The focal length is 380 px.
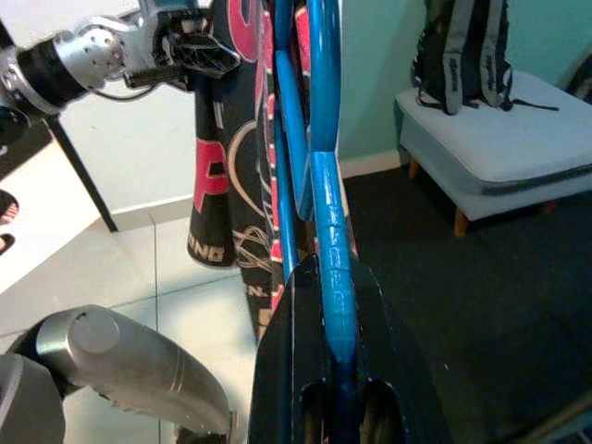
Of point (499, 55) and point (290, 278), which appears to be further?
point (499, 55)

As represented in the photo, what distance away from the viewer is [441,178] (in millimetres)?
1173

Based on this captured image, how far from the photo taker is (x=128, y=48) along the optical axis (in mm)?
344

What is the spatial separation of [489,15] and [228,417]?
124.1 centimetres

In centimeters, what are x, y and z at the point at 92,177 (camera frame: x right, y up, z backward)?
(-68.3, 13.5, -125.5)

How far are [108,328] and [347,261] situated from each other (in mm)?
428

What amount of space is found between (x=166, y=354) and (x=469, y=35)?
1.185 metres

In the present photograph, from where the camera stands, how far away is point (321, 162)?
9.0 centimetres

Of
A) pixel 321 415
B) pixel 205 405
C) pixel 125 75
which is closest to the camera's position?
pixel 321 415

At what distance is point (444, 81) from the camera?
113.2cm

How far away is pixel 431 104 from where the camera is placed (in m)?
1.187

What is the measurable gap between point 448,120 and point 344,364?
3.934 ft

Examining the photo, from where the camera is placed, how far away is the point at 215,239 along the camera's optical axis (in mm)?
466

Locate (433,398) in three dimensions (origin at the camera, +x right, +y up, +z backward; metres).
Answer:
(0.024, -0.031, -0.064)

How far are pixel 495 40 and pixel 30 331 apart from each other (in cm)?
132.6

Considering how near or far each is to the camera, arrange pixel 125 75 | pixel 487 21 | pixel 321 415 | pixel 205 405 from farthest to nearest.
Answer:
pixel 487 21 > pixel 205 405 > pixel 125 75 > pixel 321 415

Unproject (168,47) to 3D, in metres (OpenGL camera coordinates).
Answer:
(-0.113, 0.152, -0.333)

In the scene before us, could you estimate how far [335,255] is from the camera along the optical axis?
7.6 cm

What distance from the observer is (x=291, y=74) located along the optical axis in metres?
0.132

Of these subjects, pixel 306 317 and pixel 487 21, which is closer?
pixel 306 317

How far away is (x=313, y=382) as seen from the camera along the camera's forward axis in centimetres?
6.1

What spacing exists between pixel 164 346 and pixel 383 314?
0.478 metres

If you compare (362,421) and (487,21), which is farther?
(487,21)
